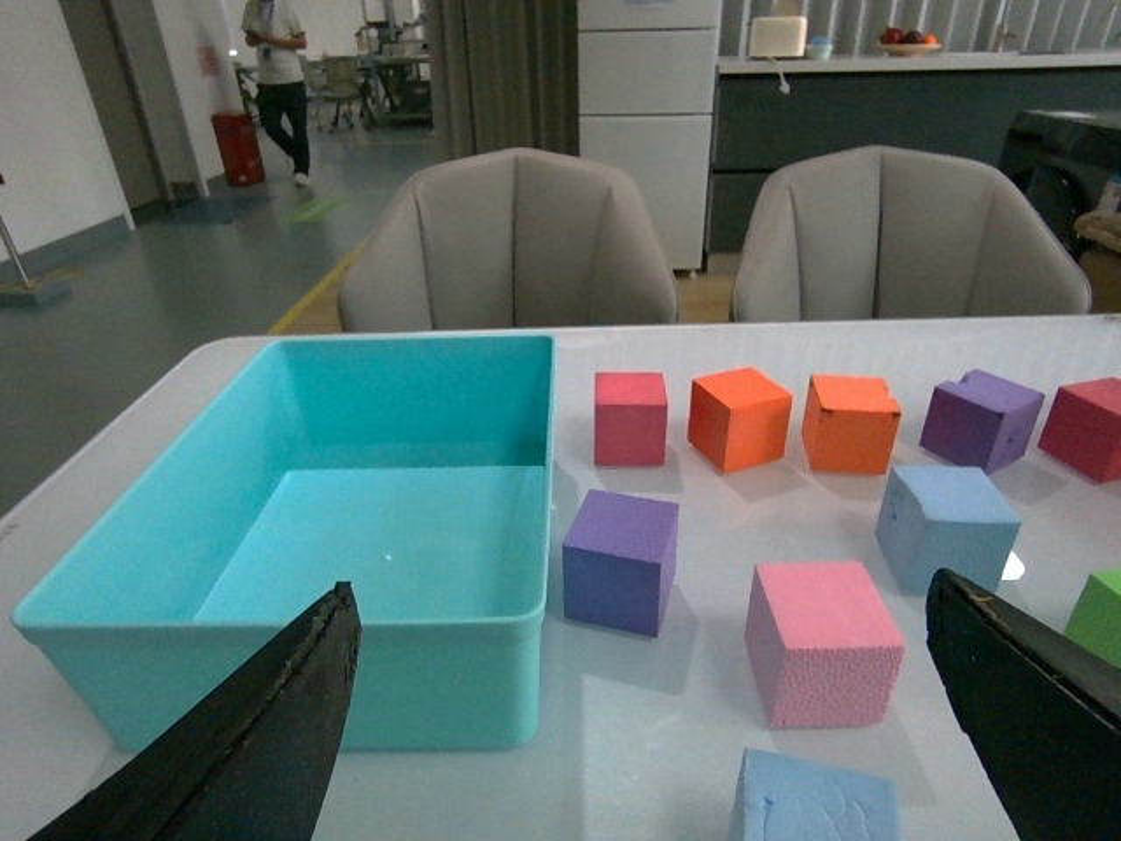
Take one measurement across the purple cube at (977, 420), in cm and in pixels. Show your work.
True size ≈ 8.3 cm
Edge pixels: (931, 404), (1029, 440)
Apparent size = sqrt((1029 - 931)^2 + (440 - 404)^2) = 104 px
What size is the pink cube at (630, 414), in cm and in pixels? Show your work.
True size ≈ 7.8 cm
Edge pixels: (630, 372), (630, 465)
Apparent size = 465 - 372 = 93 px
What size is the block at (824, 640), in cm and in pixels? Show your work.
True size ≈ 8.5 cm
Edge pixels: (823, 561), (826, 726)
Apparent size = sqrt((826 - 823)^2 + (726 - 561)^2) = 165 px
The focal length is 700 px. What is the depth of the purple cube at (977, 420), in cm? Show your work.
Distance from the camera = focal length * true size / apparent size = 700 * 8.3 / 104 = 55.9 cm
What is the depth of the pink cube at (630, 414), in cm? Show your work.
Distance from the camera = focal length * true size / apparent size = 700 * 7.8 / 93 = 58.7 cm
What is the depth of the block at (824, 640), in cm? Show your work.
Distance from the camera = focal length * true size / apparent size = 700 * 8.5 / 165 = 36.1 cm
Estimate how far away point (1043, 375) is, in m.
0.728
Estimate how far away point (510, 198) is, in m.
1.041
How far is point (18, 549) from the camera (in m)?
0.516
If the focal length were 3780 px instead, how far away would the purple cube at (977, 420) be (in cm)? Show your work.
Distance from the camera = focal length * true size / apparent size = 3780 * 8.3 / 104 = 301.7 cm
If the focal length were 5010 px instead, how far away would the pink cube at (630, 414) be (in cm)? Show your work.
Distance from the camera = focal length * true size / apparent size = 5010 * 7.8 / 93 = 420.2 cm
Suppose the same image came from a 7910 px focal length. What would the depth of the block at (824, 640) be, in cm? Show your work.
Distance from the camera = focal length * true size / apparent size = 7910 * 8.5 / 165 = 407.5 cm
